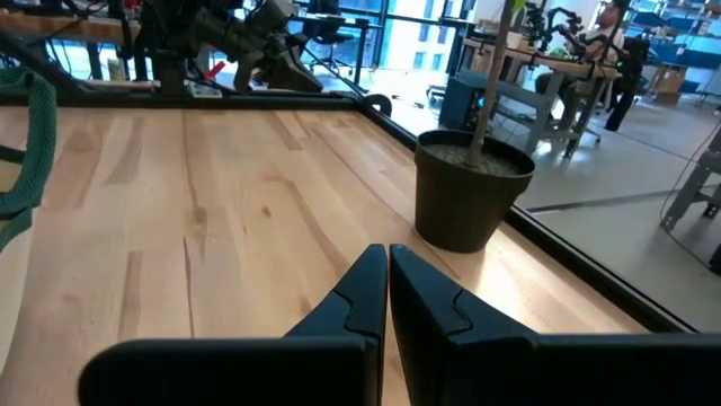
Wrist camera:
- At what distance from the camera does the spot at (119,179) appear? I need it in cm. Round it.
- 41 centimetres
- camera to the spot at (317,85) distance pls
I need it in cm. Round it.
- 57 centimetres
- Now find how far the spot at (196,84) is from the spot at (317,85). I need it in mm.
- 269 millimetres
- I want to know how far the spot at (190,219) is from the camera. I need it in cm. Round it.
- 37 centimetres
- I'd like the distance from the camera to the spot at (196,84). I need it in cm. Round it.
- 68 centimetres
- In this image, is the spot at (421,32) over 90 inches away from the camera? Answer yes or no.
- Yes
